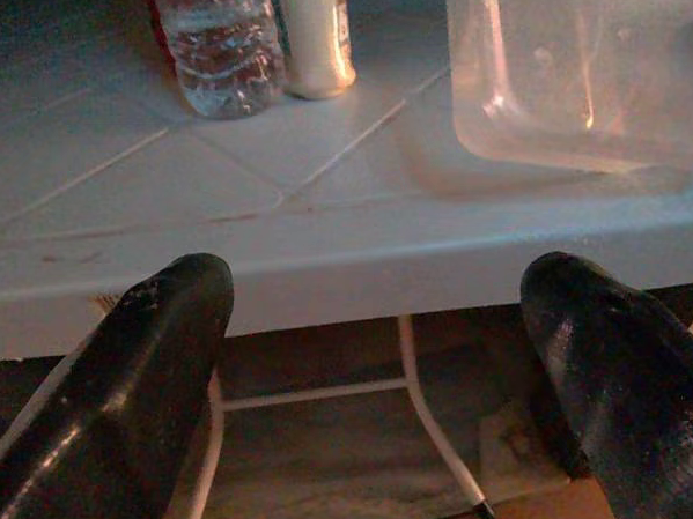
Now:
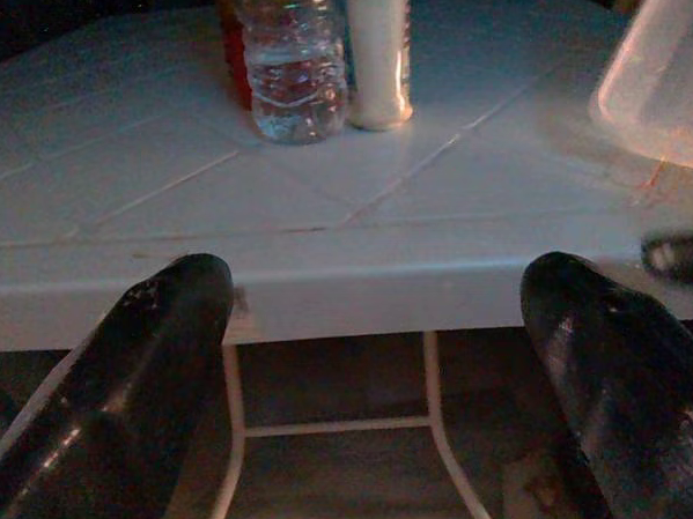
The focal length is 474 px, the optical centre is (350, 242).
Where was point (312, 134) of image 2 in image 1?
[246, 107]
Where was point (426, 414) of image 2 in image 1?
[402, 376]
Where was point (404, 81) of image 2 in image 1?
[343, 42]
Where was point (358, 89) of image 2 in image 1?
[292, 54]
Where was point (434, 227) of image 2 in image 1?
[373, 208]
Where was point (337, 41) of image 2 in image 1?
[264, 0]
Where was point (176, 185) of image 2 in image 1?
[95, 173]
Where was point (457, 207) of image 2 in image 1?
[399, 184]
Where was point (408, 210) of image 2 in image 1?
[346, 190]
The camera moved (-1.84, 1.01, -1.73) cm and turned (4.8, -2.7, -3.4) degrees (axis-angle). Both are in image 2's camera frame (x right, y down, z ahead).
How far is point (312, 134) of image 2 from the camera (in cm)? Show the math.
In image 1: (246, 107)
Lens distortion: small
Corrected for the turn = (246, 107) rotated by (-4.8, 2.7, 3.4) degrees = (278, 145)
Parallax in x = 278 - 312 = -34 px
Pixels from centre = 278 - 350 = -72 px
Depth = (focal length * move right - pixels from centre * move ahead) / parallax = (474 * (-1.84) - (-72) * (-1.73)) / (-34) = (-872.16 - 124.56) / (-34) = -996.72 / (-34) = 29.3 cm
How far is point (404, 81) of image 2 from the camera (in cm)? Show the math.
In image 1: (343, 42)
Lens distortion: small
Corrected for the turn = (343, 42) rotated by (-4.8, 2.7, 3.4) degrees = (376, 88)
Parallax in x = 376 - 404 = -28 px
Pixels from centre = 376 - 350 = 26 px
Depth = (focal length * move right - pixels from centre * move ahead) / parallax = (474 * (-1.84) - 26 * (-1.73)) / (-28) = (-872.16 - (-44.98)) / (-28) = -827.18 / (-28) = 29.5 cm
